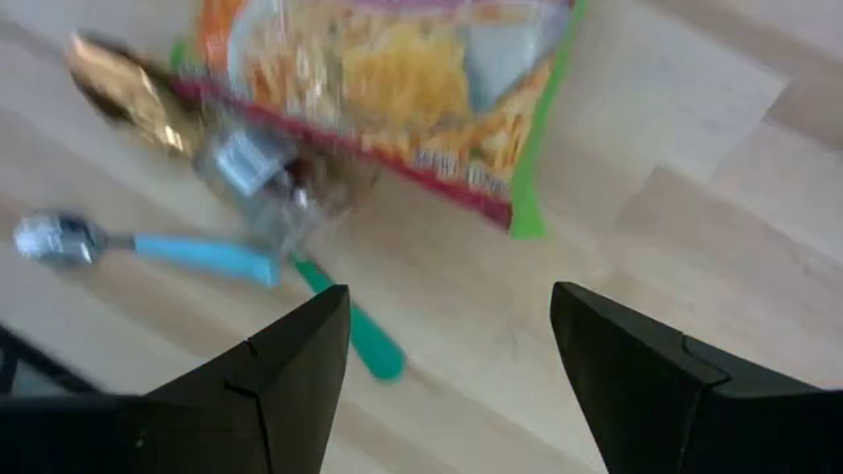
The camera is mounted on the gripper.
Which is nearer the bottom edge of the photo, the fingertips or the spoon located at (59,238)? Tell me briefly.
The fingertips are closer to the bottom edge than the spoon located at (59,238).
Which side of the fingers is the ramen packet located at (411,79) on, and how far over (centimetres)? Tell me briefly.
Best guess: 1.3 cm to the left.
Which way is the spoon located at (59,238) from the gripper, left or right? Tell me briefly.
I'd say left.
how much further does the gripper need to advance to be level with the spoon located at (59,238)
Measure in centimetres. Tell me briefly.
11.1 cm.
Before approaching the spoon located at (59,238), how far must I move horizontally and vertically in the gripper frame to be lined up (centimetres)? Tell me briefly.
Move 19.9 cm to the left and 2.5 cm down.
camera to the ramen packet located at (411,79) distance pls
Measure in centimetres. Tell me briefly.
Estimated at 12.3 cm.
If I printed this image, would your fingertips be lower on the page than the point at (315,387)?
No.
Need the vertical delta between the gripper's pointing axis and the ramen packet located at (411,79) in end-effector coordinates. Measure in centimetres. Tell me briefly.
5.4 cm up.
